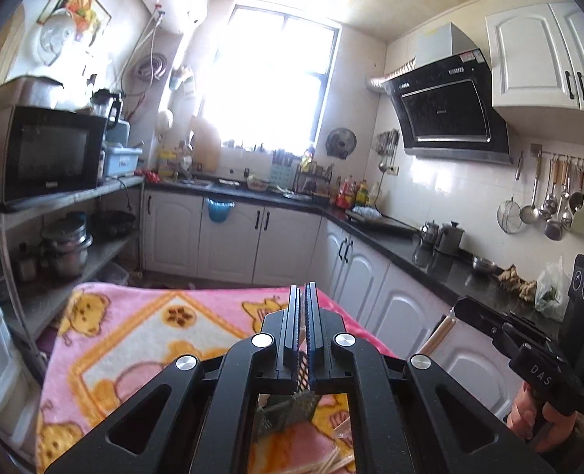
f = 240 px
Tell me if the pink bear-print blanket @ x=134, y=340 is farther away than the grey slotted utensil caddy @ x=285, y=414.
Yep
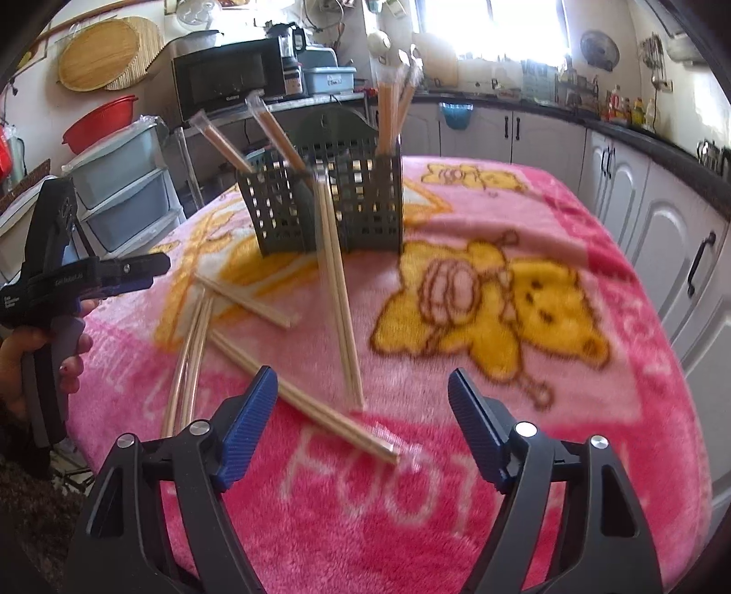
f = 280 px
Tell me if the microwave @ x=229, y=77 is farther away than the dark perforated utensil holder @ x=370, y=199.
Yep
